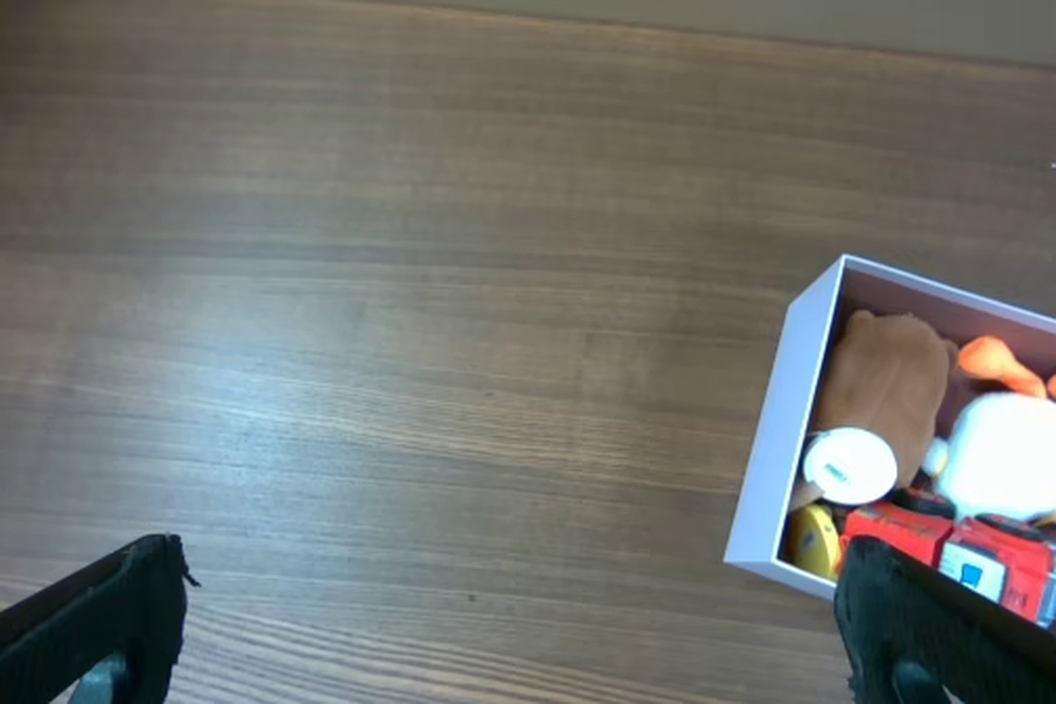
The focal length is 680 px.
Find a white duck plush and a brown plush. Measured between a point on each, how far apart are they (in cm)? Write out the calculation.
White duck plush: at (1021, 466), depth ≈ 40.0 cm
Brown plush: at (885, 382), depth ≈ 39.6 cm
Difference across the image ≈ 9.8 cm
Depth difference = 40.0 − 39.6 = 0.4 cm
Total distance = √(difference across the image² + depth difference²) = √(9.8² + 0.4²) = 9.8 cm
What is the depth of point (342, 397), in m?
0.483
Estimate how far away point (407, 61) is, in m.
0.581
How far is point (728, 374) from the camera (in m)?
0.485
